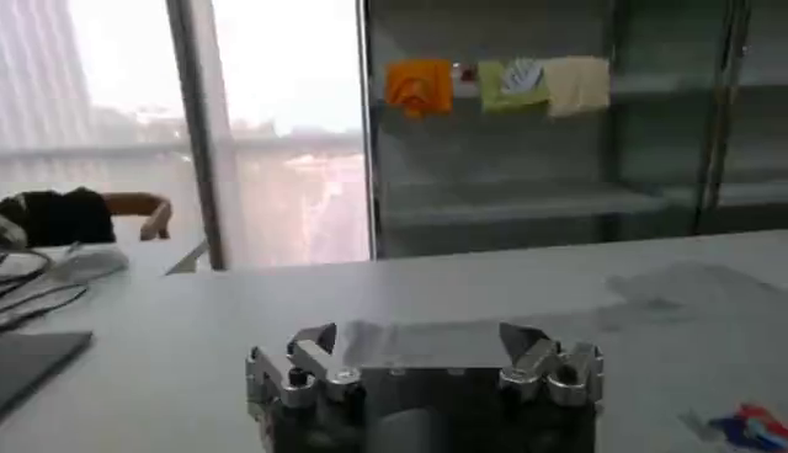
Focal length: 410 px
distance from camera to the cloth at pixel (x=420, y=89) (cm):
109.5
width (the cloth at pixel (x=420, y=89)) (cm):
18.3
